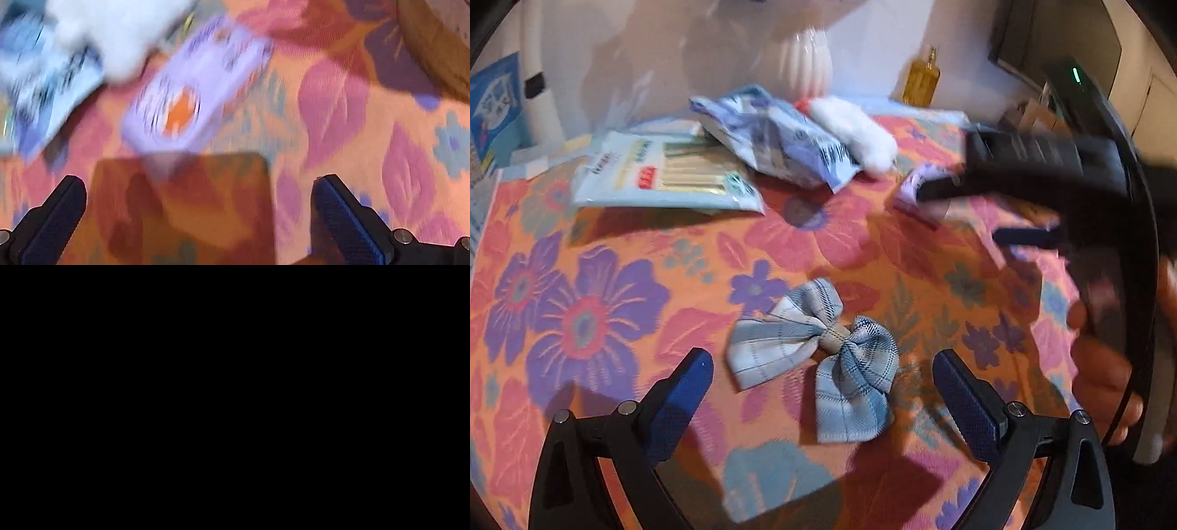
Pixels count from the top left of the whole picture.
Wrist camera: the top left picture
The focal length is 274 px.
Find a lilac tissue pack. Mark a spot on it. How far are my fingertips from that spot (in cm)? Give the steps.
Where the fingertips would meet: pixel (201, 174), depth ~ 12.9 cm
Lilac tissue pack: pixel (195, 91), depth ~ 12.7 cm
Forward = object depth - fingertip depth = 12.7 - 12.9 = -0.2 cm
Right of the fingertips ~ -0.3 cm
Down from the fingertips ~ -4.0 cm
Distance = sqrt(forward**2 + right**2 + down**2) = sqrt((-0.2)**2 + (-0.3)**2 + (-4.0)**2) = 4.0 cm
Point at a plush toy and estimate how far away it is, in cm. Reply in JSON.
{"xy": [120, 15], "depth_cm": 15.2}
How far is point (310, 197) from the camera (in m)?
0.107
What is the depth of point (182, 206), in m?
0.126
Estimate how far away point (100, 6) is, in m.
0.154
